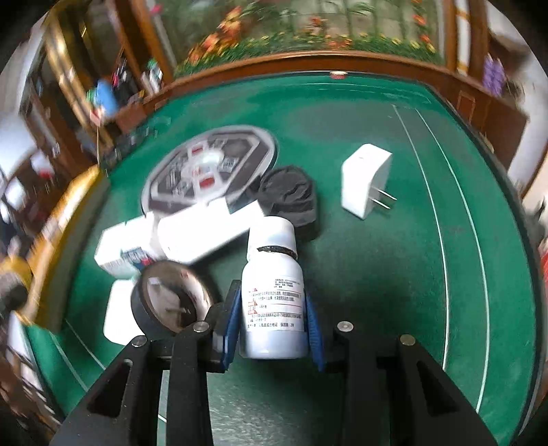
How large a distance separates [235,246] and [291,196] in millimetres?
60

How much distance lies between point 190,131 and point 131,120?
1.467 metres

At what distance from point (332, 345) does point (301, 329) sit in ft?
0.070

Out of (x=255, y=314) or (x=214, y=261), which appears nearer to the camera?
(x=255, y=314)

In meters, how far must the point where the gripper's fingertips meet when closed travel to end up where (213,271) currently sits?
0.057

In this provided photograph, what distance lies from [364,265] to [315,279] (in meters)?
0.037

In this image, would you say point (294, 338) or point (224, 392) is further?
point (224, 392)

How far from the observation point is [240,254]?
0.540 ft

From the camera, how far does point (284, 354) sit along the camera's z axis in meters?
0.078

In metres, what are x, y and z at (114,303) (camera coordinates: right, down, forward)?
(-0.114, 0.052, 0.114)

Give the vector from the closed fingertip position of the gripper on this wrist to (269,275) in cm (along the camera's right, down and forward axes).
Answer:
(-0.3, -1.6, -3.5)

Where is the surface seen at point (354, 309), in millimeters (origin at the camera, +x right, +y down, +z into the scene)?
(53, 51, 123)

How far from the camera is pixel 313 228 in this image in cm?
15.2

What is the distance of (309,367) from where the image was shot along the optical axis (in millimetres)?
107

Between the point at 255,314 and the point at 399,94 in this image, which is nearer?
the point at 255,314

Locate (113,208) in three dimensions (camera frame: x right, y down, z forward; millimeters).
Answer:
(-245, -35, 256)

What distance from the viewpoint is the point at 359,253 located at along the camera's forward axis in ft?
0.475

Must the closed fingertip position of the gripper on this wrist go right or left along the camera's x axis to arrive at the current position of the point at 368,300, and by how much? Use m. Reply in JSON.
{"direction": "right", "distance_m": 0.062}

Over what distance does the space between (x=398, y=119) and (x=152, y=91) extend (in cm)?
164.7

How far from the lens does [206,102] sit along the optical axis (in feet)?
1.458

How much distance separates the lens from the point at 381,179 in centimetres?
14.0

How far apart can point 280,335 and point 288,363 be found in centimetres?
4.8

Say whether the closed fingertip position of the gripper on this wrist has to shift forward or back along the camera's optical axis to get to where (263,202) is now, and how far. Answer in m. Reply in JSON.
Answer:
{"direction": "forward", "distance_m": 0.026}

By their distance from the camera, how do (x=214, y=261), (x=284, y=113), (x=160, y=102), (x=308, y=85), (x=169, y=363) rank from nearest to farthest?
(x=169, y=363)
(x=214, y=261)
(x=284, y=113)
(x=308, y=85)
(x=160, y=102)

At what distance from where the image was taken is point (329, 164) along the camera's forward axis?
0.677ft

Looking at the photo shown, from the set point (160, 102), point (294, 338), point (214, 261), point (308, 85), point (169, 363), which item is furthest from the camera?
point (160, 102)

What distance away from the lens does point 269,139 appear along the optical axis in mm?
256
